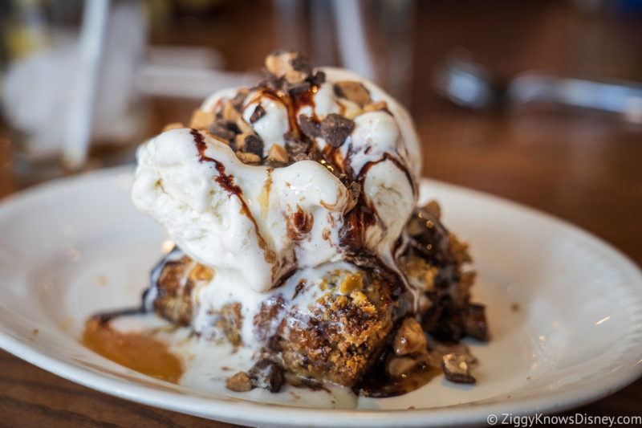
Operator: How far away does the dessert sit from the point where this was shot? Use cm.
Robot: The camera is 31.3 cm from the dessert.
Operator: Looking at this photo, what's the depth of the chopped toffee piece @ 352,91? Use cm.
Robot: Maybe 34.2 cm.
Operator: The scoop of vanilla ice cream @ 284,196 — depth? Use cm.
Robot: Roughly 30.6 cm.
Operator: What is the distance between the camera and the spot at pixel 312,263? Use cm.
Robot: The spot at pixel 312,263 sits about 31.9 cm away.
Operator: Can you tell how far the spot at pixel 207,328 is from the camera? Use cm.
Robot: Close to 33.7 cm.
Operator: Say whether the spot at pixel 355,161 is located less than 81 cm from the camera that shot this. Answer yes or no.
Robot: yes
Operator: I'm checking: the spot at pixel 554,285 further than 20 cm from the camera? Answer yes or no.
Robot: yes
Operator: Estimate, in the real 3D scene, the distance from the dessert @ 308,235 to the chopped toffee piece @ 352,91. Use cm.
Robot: About 6.0 cm, straight-line.
